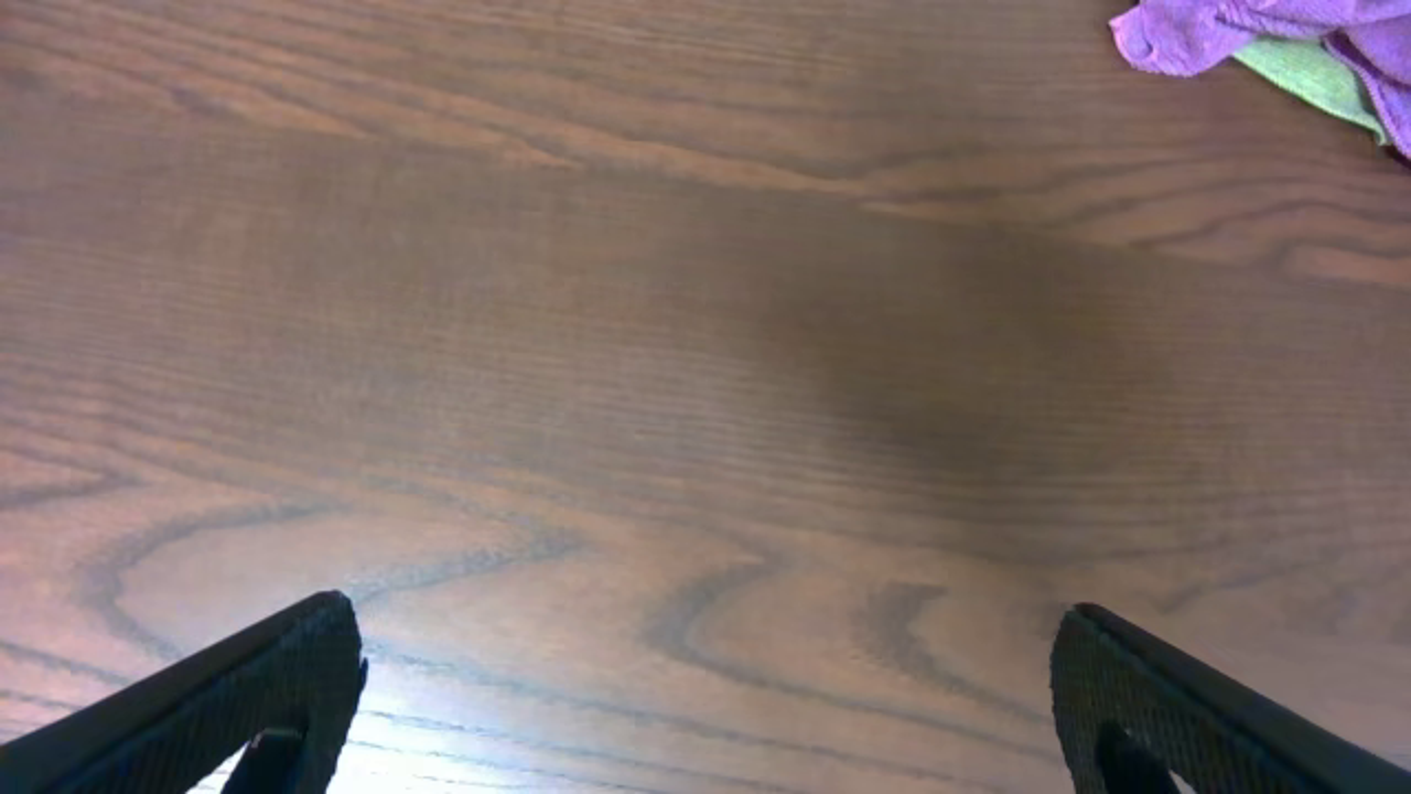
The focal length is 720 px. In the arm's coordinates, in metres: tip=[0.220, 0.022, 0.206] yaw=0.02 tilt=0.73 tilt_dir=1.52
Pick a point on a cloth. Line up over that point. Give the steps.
Cloth: at (1178, 34)
Going straight down, the gripper lands at: (669, 626)
Error right in the picture ≈ 0.265 m
Error up in the picture ≈ 0.302 m
Picture right, in the arm's axes = (cos(yaw), sin(yaw)) = (cos(0.02), sin(0.02)) = (1.000, 0.020)
Picture up, in the arm's axes = (-sin(yaw), cos(yaw)) = (-0.020, 1.000)
Move = error right × picture right + error up × picture up = 0.265 × (1.000, 0.020) + 0.302 × (-0.020, 1.000) = (0.259, 0.307) m
Goal = tip + move = (0.220, 0.022) + (0.259, 0.307) = (0.479, 0.329) m
Distance to move = √(0.259² + 0.307²) = 0.402 m
Lined up to begin with (within 0.02 m)? 0.402 ≥ 0.02, so no
